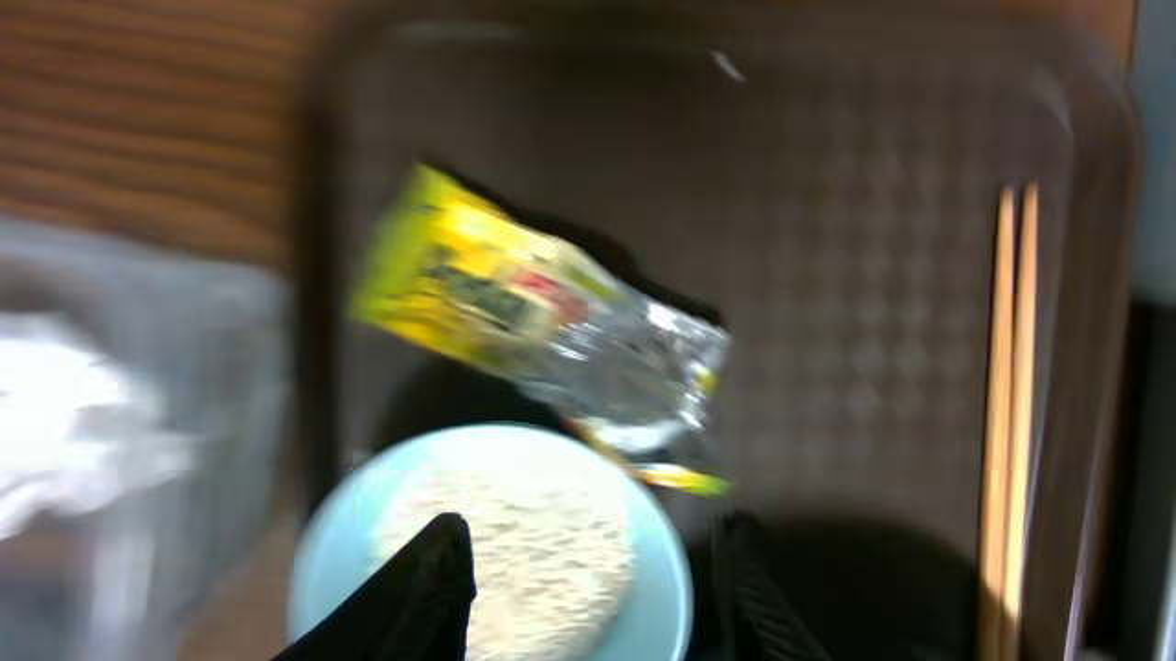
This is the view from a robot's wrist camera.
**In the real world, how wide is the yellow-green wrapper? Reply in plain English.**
It's about 2.1 in across.

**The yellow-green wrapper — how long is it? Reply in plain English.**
My estimate is 5.4 in.

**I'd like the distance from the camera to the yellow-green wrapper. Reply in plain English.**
Maybe 8.2 in.

